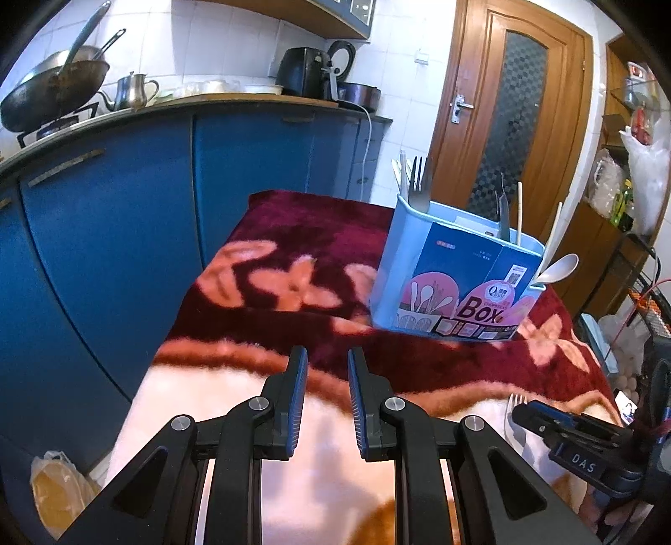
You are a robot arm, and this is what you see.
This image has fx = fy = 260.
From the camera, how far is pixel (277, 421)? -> roughly 7.2 centimetres
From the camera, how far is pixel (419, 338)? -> roughly 24.0 centimetres
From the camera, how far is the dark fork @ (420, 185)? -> roughly 22.1 centimetres
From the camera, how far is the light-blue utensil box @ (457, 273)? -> roughly 19.6 centimetres
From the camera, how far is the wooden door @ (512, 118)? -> roughly 90.0 centimetres
